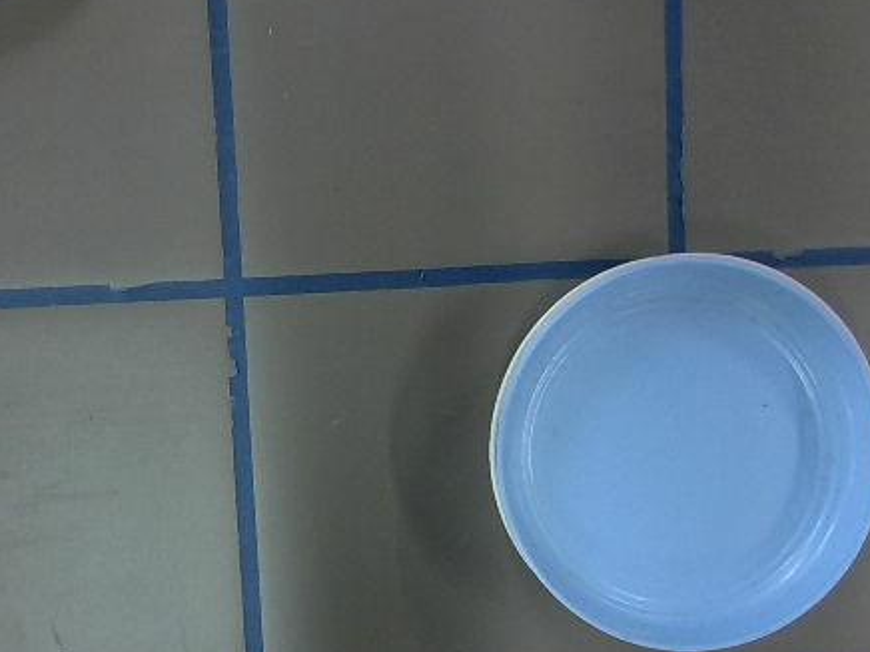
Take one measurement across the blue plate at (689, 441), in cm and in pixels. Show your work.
Real size ~ 21.1 cm
Opposite edges: (687, 256), (687, 651)
Size in pixels = 651 - 256 = 395 px
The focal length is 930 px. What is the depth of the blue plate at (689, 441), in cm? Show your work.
Depth = focal length * real size / size in pixels = 930 * 21.1 / 395 = 49.7 cm
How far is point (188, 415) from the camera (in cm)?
49.9
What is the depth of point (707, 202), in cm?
50.9
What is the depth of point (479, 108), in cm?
49.7
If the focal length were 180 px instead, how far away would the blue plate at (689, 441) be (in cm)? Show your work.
Depth = focal length * real size / size in pixels = 180 * 21.1 / 395 = 9.6 cm
